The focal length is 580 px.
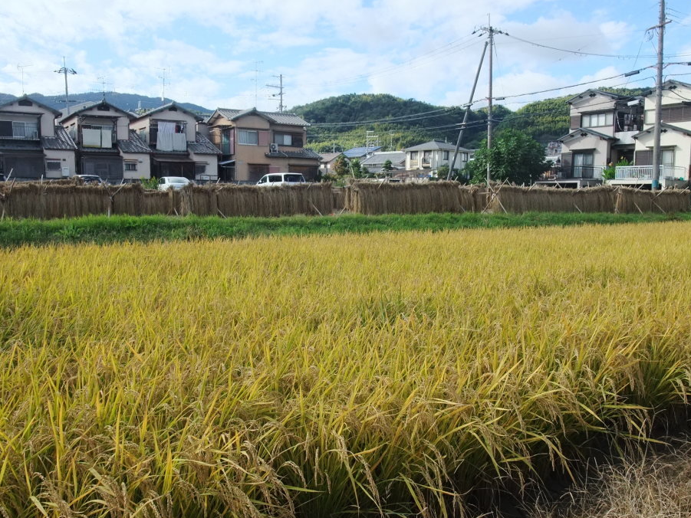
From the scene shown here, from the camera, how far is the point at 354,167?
41481 mm

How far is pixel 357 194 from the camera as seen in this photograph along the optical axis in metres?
15.8

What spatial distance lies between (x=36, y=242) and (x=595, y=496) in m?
9.76

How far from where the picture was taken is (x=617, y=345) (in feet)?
10.5

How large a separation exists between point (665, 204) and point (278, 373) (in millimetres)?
23857

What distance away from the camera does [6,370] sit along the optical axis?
2463 mm

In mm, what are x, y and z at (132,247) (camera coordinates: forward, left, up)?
(7160, 2620, 144)

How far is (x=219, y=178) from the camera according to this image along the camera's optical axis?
3750 centimetres

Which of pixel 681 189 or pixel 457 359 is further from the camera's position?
pixel 681 189

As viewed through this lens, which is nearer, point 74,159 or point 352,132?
point 74,159

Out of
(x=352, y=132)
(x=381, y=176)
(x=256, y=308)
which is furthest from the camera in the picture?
(x=352, y=132)

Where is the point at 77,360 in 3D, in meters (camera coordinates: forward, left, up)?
(2.68, 1.24, -0.47)

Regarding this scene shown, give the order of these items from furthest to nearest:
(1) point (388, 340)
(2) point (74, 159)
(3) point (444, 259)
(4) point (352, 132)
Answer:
(4) point (352, 132) → (2) point (74, 159) → (3) point (444, 259) → (1) point (388, 340)

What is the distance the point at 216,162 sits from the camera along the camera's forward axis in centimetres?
3687

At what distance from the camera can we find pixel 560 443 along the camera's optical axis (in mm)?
2469

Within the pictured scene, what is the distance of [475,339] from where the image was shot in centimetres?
316

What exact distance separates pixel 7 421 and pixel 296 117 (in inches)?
1616

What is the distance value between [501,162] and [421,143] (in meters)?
29.2

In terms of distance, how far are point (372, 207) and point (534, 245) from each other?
8.21 meters

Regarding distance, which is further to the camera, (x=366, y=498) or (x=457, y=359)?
(x=457, y=359)

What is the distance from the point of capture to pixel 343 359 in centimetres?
270

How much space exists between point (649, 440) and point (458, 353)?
985 millimetres

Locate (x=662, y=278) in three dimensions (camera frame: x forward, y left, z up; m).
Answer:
(5.57, -3.05, -0.19)
